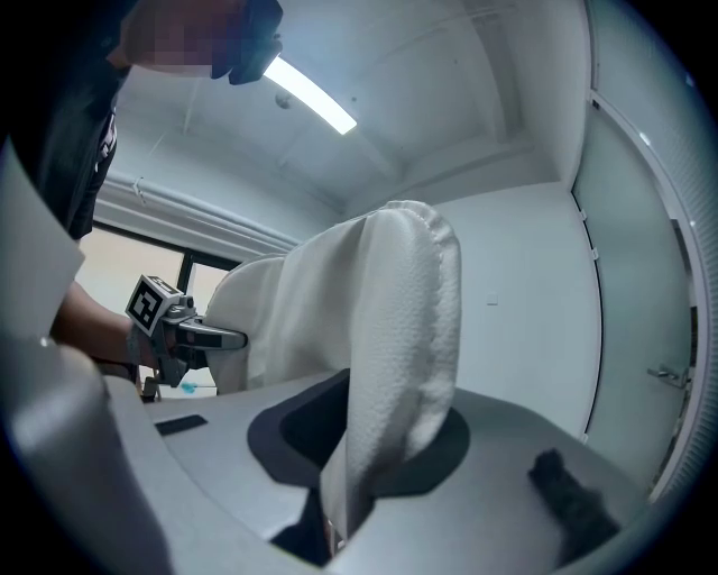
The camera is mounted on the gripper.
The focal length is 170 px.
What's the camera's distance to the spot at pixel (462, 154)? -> 167 centimeters.
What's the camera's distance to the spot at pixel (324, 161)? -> 218 centimeters.
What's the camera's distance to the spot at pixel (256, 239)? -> 197 centimeters.
